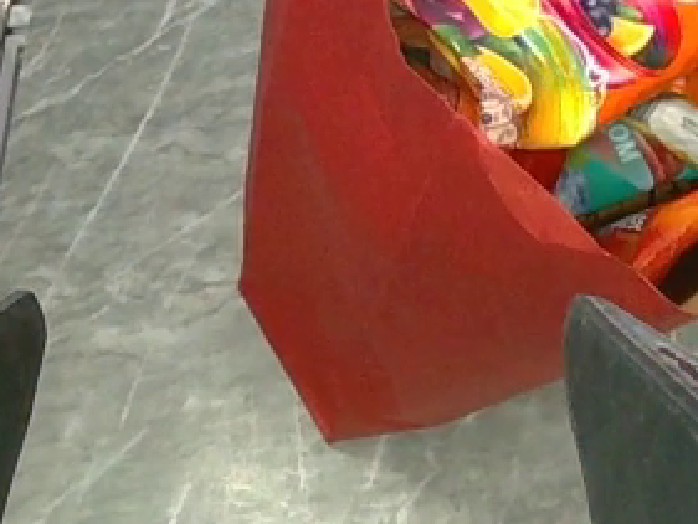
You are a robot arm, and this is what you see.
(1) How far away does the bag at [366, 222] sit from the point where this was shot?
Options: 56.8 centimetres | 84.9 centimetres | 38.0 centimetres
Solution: 38.0 centimetres
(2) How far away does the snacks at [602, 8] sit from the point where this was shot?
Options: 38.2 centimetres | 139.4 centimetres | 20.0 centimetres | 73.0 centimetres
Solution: 38.2 centimetres
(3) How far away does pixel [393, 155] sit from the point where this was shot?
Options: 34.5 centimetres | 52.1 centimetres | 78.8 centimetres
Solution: 34.5 centimetres
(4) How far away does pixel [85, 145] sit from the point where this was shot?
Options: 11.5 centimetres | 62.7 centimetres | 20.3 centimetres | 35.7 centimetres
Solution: 62.7 centimetres
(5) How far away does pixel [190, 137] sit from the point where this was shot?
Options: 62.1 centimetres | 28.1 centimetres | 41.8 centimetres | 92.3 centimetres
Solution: 62.1 centimetres
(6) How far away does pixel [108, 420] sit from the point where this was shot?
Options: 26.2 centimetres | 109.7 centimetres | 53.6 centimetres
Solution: 53.6 centimetres
